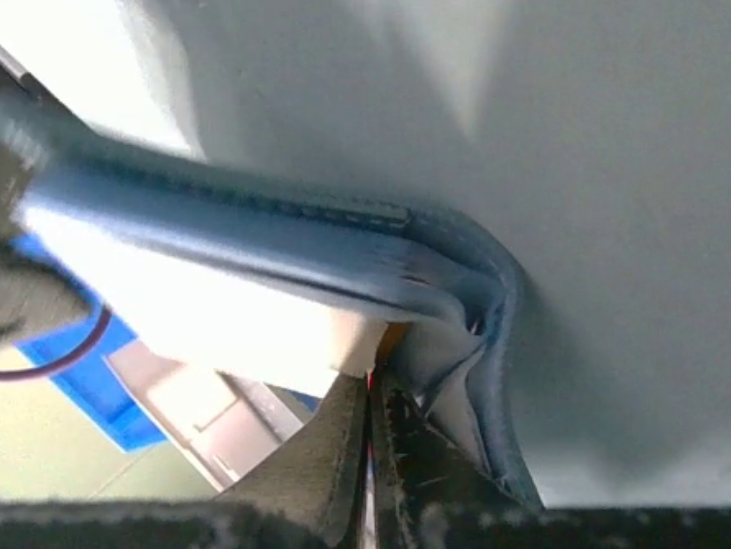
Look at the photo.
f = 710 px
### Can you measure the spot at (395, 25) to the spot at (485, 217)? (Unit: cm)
2.7 cm

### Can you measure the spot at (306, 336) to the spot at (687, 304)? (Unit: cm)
6.8 cm

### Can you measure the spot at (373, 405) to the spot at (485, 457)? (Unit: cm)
2.2 cm

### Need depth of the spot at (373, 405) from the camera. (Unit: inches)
4.6 in

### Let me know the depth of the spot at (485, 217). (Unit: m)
0.091 m

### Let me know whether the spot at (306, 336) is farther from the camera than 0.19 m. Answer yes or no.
No

